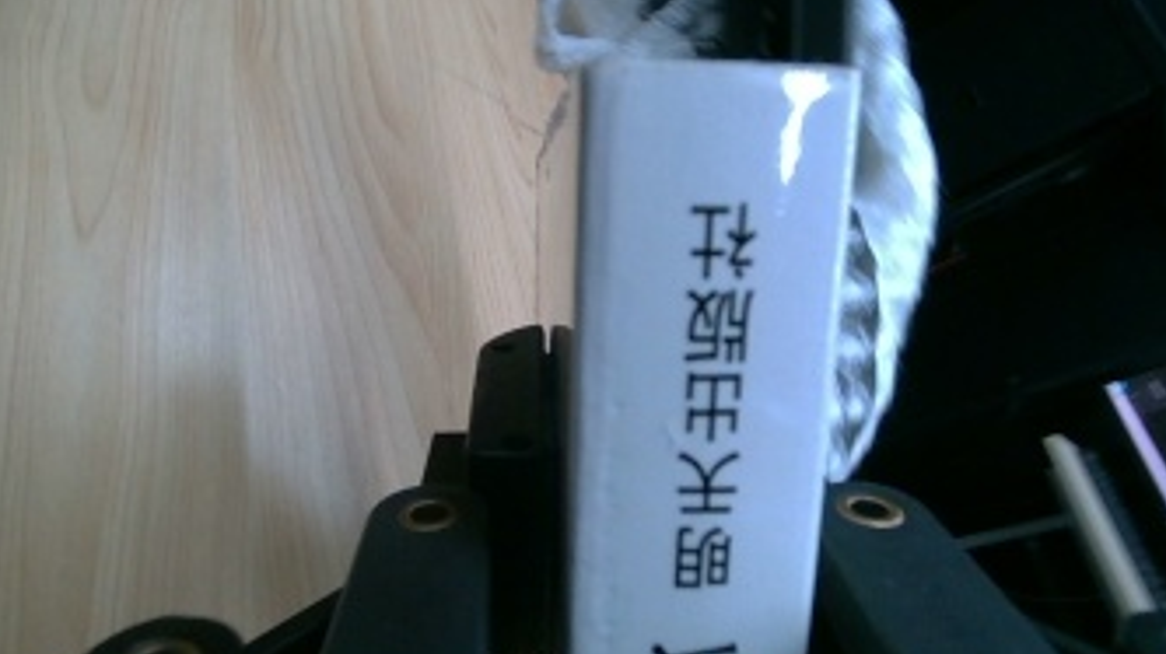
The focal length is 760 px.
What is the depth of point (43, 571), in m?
0.173
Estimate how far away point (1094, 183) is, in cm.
164.9
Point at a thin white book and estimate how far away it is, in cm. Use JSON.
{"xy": [716, 141], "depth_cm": 5.2}
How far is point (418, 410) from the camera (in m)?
0.287
